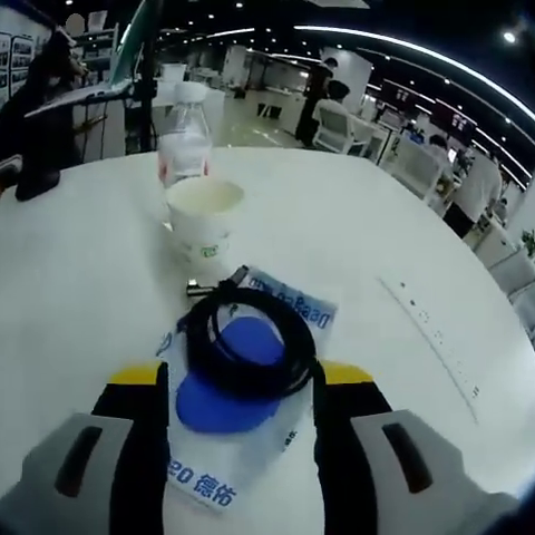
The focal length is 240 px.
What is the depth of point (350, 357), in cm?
20.9
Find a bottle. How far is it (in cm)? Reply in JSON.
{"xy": [185, 142], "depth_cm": 21.1}
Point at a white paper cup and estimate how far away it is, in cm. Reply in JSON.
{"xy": [203, 203], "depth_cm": 20.4}
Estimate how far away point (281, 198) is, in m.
0.396
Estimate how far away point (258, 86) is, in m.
4.546
